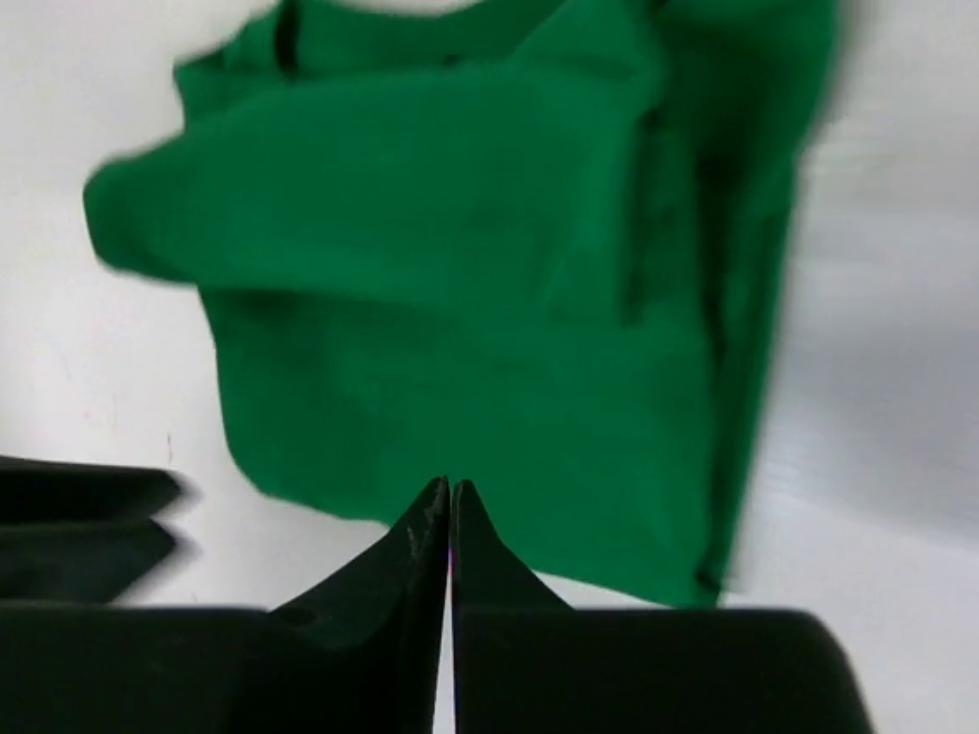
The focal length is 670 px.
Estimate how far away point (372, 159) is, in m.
0.180
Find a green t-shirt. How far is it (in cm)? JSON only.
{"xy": [480, 235], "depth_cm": 17.3}
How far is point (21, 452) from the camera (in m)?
0.553
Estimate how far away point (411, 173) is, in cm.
17.5
